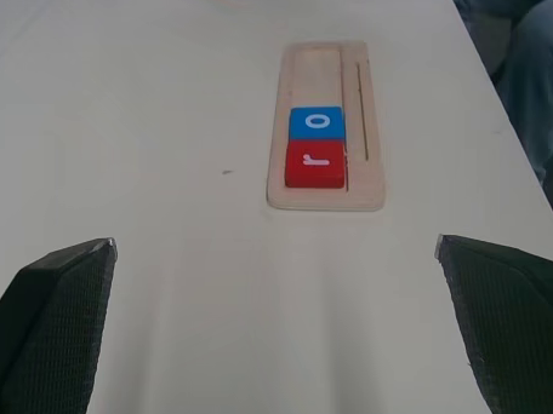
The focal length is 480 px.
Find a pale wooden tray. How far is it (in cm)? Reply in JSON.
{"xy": [323, 74], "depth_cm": 30.6}
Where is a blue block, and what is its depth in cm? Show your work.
Location: (314, 122)
Edges: (290, 124), (343, 124)
Apparent size = 343 − 290 = 53 px
True size ≈ 2.9 cm
Depth = focal length × true size / apparent size = 480 × 2.9 / 53 = 26.3 cm
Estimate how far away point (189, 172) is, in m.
0.255
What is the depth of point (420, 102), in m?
0.275
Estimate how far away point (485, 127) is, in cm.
25.5
